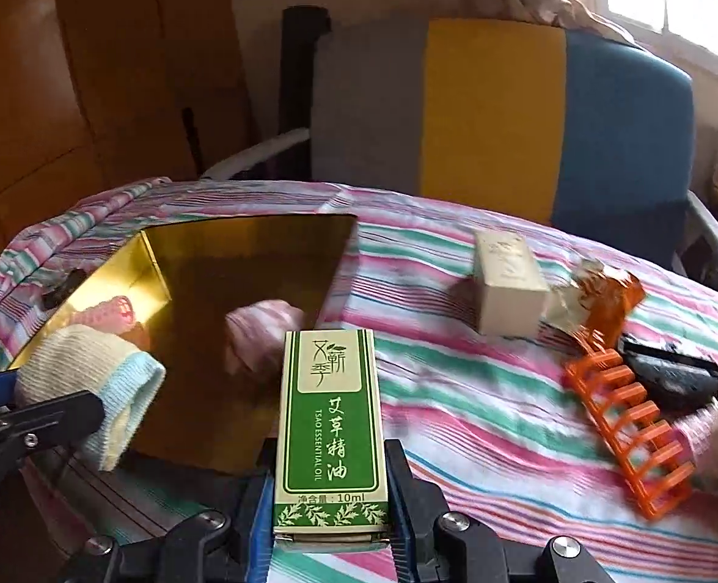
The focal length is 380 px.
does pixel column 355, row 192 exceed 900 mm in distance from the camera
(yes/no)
no
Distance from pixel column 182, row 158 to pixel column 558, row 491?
Looks like 1467 mm.
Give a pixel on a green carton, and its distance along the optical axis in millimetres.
column 328, row 429, 100 mm
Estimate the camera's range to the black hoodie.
I can't spot any black hoodie.
